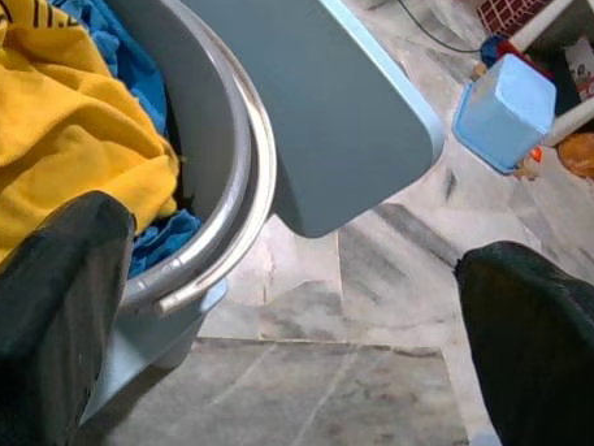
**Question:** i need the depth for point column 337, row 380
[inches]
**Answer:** 38.7 inches

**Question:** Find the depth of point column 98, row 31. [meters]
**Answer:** 0.408 meters

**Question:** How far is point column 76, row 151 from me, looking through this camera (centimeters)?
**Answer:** 28.8 centimeters

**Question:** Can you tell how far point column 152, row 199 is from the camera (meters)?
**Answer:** 0.327 meters

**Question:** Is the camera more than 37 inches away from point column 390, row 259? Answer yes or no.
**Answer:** Yes

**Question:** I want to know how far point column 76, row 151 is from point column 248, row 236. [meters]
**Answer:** 0.128 meters

